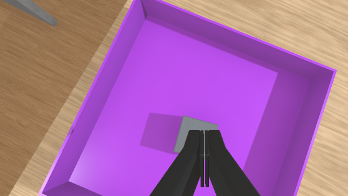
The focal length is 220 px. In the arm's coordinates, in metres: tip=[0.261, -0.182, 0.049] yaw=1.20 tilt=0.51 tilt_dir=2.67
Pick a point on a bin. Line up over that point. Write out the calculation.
Bin: pixel (197, 82)
Going straight down, the gripper lands at: (198, 135)
Gap right in the picture ≈ 0.001 m
Gap up in the picture ≈ 0.075 m
Picture right, in the arm's axes = (cos(yaw), sin(yaw)) = (cos(1.20), sin(1.20)) = (0.362, 0.932)
Picture up, in the arm's axes = (-sin(yaw), cos(yaw)) = (-0.932, 0.362)
Move = gap right × picture right + gap up × picture up = 0.001 × (0.362, 0.932) + 0.075 × (-0.932, 0.362) = (-0.070, 0.028) m
Target = tip + move = (0.261, -0.182) + (-0.070, 0.028) = (0.191, -0.154) m
Distance to move = √((-0.070)² + 0.028²) = 0.075 m
Lined up before moving (within 0.02 m)? 0.075 ≥ 0.02, so no
